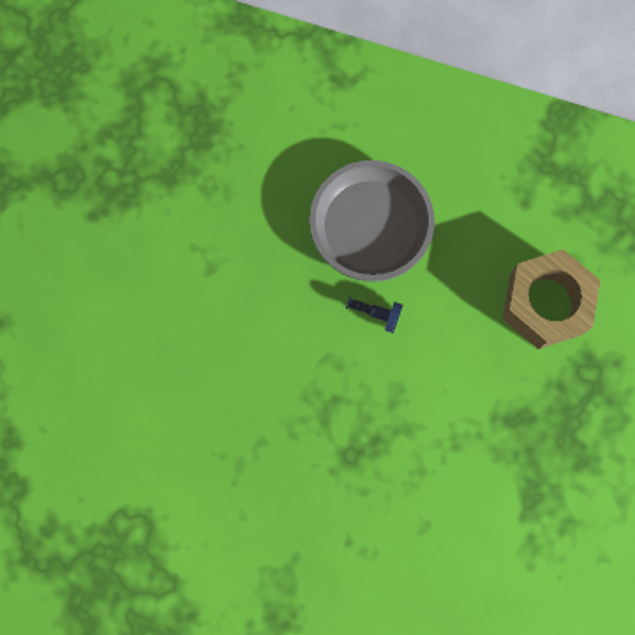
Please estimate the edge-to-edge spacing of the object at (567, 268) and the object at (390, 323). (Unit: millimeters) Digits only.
48

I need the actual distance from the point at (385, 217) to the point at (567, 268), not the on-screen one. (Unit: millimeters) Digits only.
89

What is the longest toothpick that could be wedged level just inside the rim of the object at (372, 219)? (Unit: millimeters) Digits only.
53

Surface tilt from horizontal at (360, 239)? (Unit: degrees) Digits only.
0

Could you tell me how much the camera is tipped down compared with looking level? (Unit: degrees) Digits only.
79

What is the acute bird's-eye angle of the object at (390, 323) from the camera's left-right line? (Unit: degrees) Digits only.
19

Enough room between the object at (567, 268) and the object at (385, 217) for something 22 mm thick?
Yes.

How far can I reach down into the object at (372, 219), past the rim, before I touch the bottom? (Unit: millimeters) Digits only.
10

